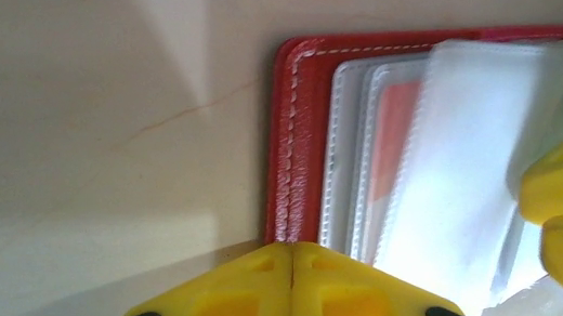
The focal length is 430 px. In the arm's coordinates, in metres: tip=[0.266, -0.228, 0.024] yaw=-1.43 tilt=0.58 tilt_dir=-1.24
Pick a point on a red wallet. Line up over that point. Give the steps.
Red wallet: pixel (309, 61)
Where the gripper would land: (275, 245)
Offset right in the picture ≈ 0.006 m
Offset up in the picture ≈ 0.045 m
Picture right, in the arm's axes = (cos(yaw), sin(yaw)) = (cos(-1.43), sin(-1.43)) = (0.140, -0.990)
Picture up, in the arm's axes = (-sin(yaw), cos(yaw)) = (0.990, 0.140)
Move = offset right * picture right + offset up * picture up = 0.006 * (0.140, -0.990) + 0.045 * (0.990, 0.140) = (0.045, 0.000) m
Goal = tip + move = (0.266, -0.228) + (0.045, 0.000) = (0.311, -0.228) m
Length of the move = sqrt(0.045^2 + 0.000^2) = 0.045 m
Lined up before the move (within 0.02 m)? 0.045 >= 0.02, so no
